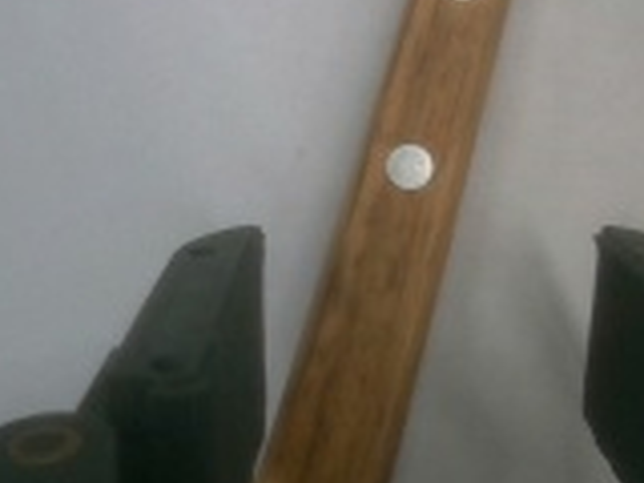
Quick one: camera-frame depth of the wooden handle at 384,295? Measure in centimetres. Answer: 11.1
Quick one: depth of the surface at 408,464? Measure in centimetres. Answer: 11.7
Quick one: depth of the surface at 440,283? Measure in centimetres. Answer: 11.3
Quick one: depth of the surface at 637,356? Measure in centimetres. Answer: 8.5
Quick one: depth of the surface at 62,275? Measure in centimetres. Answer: 12.6
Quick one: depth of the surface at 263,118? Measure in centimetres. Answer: 12.7
